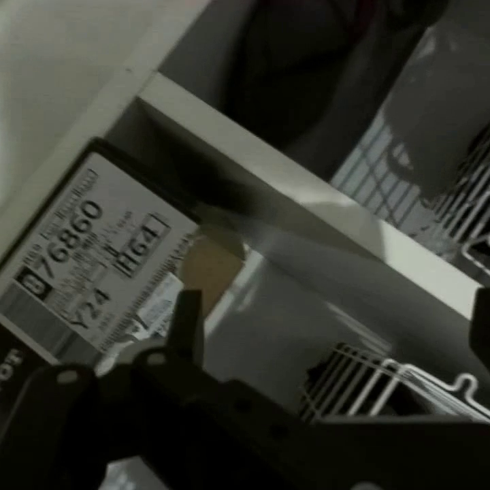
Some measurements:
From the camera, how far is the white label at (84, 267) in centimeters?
It's about 25.9 cm away.

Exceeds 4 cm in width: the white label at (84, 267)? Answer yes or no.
Yes

